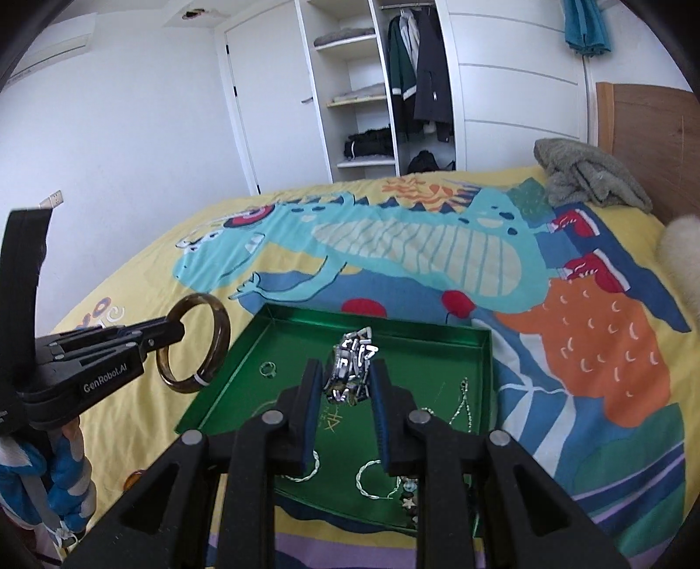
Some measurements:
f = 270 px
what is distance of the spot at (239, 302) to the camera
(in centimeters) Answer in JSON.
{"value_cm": 43.5}
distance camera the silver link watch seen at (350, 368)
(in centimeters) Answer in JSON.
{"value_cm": 12.2}
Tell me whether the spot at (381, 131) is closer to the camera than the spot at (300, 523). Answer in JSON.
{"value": false}
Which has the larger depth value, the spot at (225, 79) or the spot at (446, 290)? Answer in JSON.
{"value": "spot at (225, 79)"}
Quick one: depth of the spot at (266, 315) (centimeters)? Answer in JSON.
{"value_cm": 37.3}
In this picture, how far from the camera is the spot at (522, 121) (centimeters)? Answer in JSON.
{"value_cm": 86.8}
